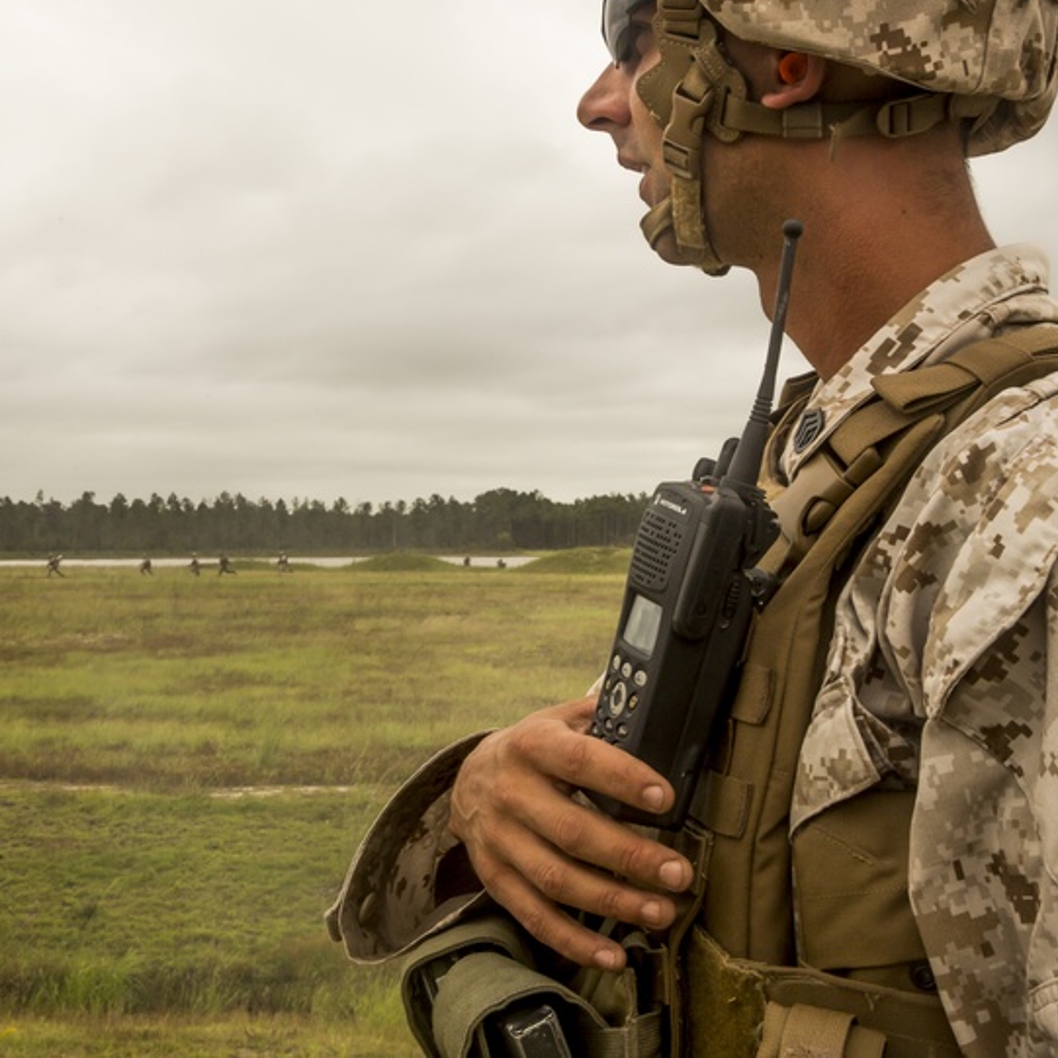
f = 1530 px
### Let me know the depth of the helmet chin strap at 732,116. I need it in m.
0.906 metres

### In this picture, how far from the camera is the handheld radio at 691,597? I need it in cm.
75.7 centimetres

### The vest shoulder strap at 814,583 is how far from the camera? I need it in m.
0.739 metres

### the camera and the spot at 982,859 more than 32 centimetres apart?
yep

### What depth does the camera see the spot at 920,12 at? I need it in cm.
86.4 centimetres

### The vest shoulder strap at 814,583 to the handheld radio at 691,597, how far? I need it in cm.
6.1 centimetres

